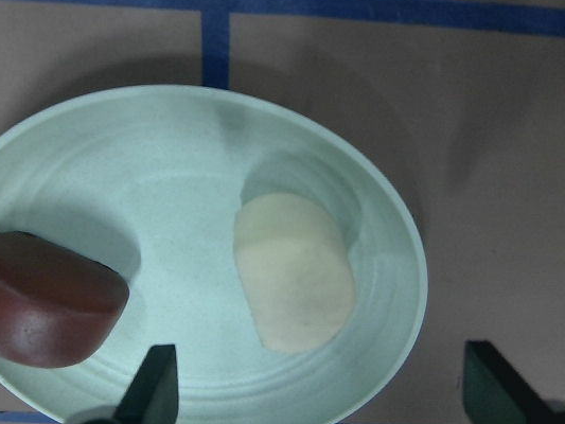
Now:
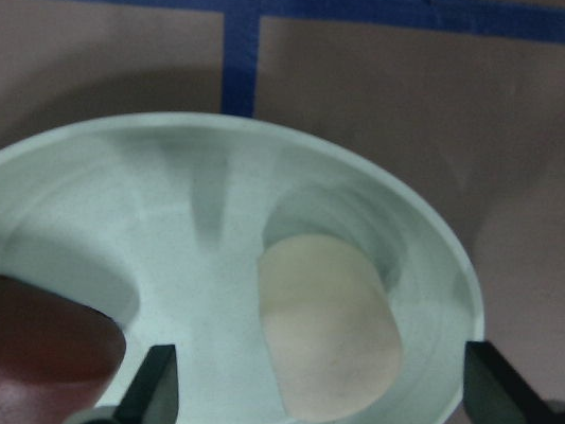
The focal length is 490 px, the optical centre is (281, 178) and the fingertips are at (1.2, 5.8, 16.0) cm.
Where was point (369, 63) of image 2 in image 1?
[319, 48]
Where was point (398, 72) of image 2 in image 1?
[342, 55]
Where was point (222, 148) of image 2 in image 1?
[203, 119]
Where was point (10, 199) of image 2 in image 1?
[34, 165]
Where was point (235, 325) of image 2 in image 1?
[222, 278]
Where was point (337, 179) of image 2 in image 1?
[300, 145]
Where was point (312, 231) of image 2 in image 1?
[280, 191]
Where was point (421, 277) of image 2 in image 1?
[375, 232]
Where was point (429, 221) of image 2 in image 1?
[376, 180]
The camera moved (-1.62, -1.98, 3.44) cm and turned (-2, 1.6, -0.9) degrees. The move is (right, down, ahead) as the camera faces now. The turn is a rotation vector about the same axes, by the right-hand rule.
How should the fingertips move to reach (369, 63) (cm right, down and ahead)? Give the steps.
In image 1: (319, 48)
Lens distortion: small
Without the rotation = (319, 48) rotated by (2, -1.6, 0.9) degrees = (308, 30)
Disparity in x = 308 - 369 = -61 px
Pixels from centre = 308 - 281 = 27 px
Depth = (focal length × move right - pixels from centre × move ahead) / disparity = (490 × (-1.62) - 27 × 3.44) / (-61) = (-793.8 - 92.88) / (-61) = -886.68 / (-61) = 14.5 cm
Right of the camera = (x - centre x) × depth / focal length = (369 - 281) × 14.5 / 490 = 2.6 cm
Down from the camera = (y - centre y) × depth / focal length = (63 - 178) × 14.5 / 490 = -3.4 cm
Offset = (right, down, depth) - fingertips = (2.6, -3.4, 14.5) - (1.2, 5.8, 16.0) = (1.4, -9.2, -1.5) cm
Would the fingertips close on that exact spot? no
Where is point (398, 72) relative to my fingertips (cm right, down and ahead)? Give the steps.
In image 1: (342, 55)
Lens distortion: small
Without the rotation = (342, 55) rotated by (2, -1.6, 0.9) degrees = (331, 38)
Disparity in x = 331 - 398 = -67 px
Pixels from centre = 331 - 281 = 50 px
Depth = (focal length × move right - pixels from centre × move ahead) / disparity = (490 × (-1.62) - 50 × 3.44) / (-67) = (-793.8 - 172) / (-67) = -965.8 / (-67) = 14.4 cm
Right of the camera = (x - centre x) × depth / focal length = (398 - 281) × 14.4 / 490 = 3.4 cm
Down from the camera = (y - centre y) × depth / focal length = (72 - 178) × 14.4 / 490 = -3.1 cm
Offset = (right, down, depth) - fingertips = (3.4, -3.1, 14.4) - (1.2, 5.8, 16.0) = (2.2, -8.9, -1.6) cm
Would the fingertips close on that exact spot? no
